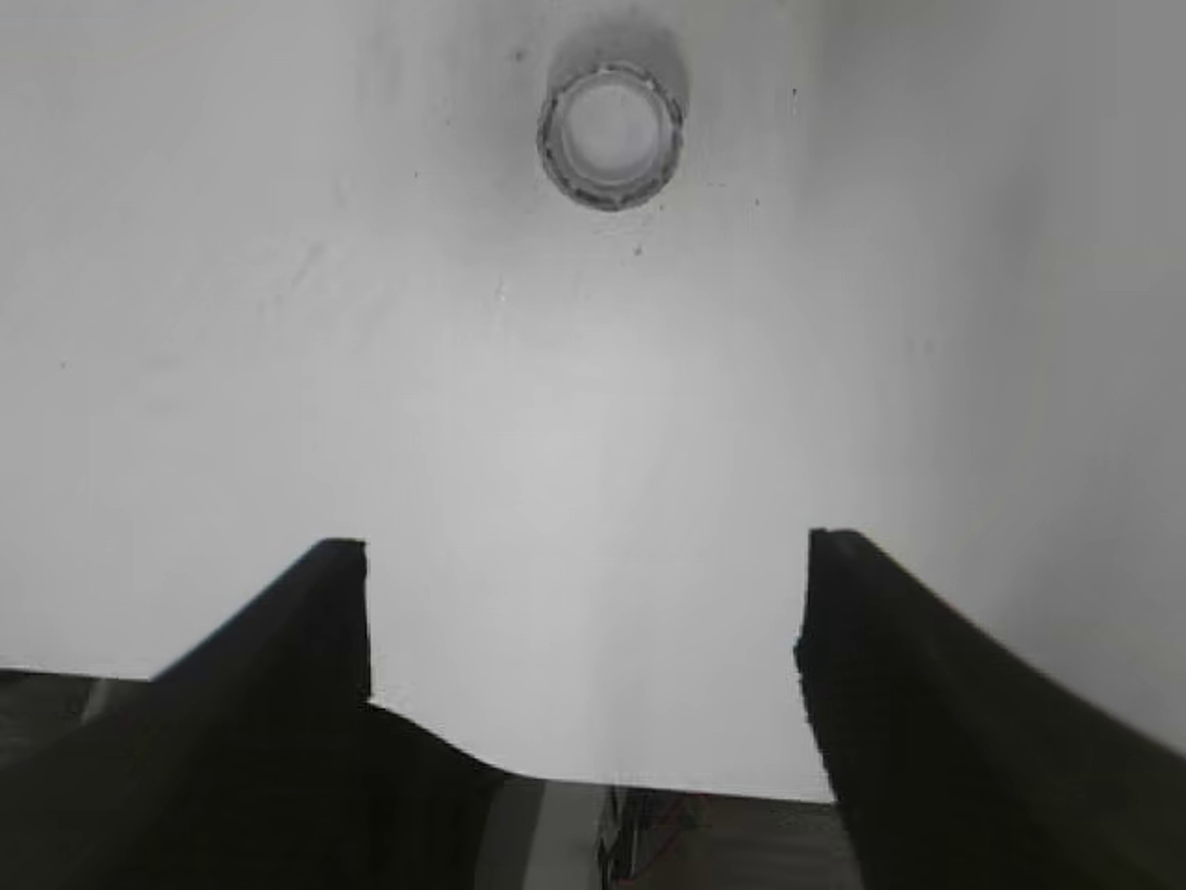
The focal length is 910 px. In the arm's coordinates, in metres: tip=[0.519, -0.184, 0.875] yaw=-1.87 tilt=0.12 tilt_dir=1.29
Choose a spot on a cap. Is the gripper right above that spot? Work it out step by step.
Cap: at (610, 136)
Spot straight below the gripper: (634, 341)
Error right in the image ~ -0.006 m
Error up in the image ~ 0.046 m
Image right, in the arm's axes = (cos(yaw), sin(yaw)) = (cos(-1.87), sin(-1.87)) = (-0.295, -0.956)
Image up, in the arm's axes = (-sin(yaw), cos(yaw)) = (0.956, -0.295)
Move = error right * image right + error up * image up = -0.006 * (-0.295, -0.956) + 0.046 * (0.956, -0.295) = (0.046, -0.008) m
Goal = tip + move = (0.519, -0.184) + (0.046, -0.008) = (0.565, -0.192) m
Distance to move = sqrt(0.046**2 + (-0.008)**2) = 0.047 m
Lined up (within 0.02 m)? 0.047 >= 0.02, so no
